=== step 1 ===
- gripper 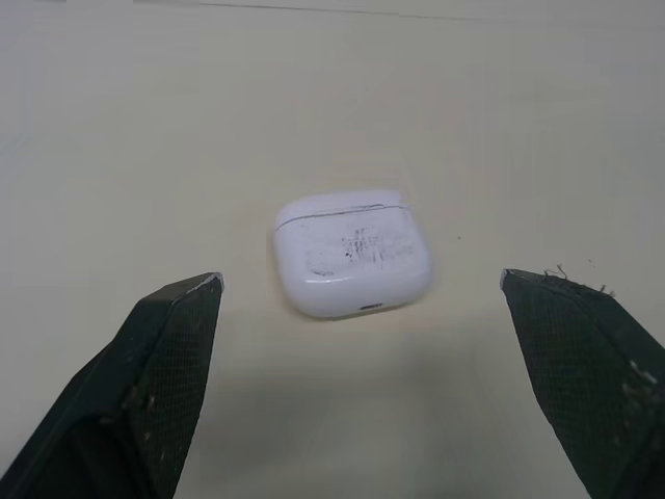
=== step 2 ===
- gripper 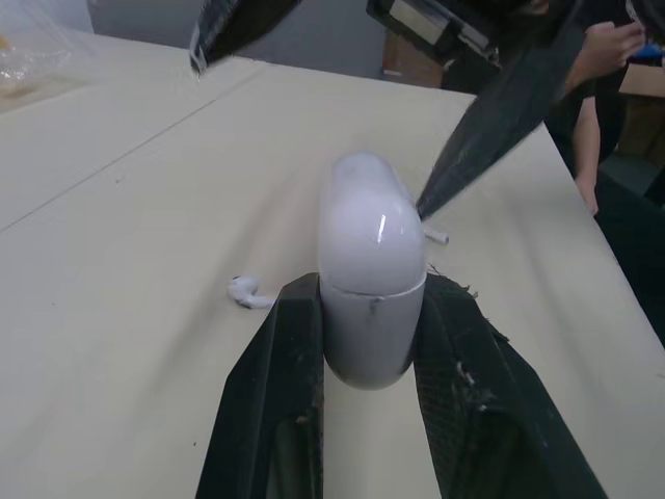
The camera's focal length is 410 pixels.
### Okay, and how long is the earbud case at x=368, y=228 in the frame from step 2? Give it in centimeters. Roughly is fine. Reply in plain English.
Tip to tip, the earbud case at x=368, y=228 in the frame from step 2 measures about 5 cm.

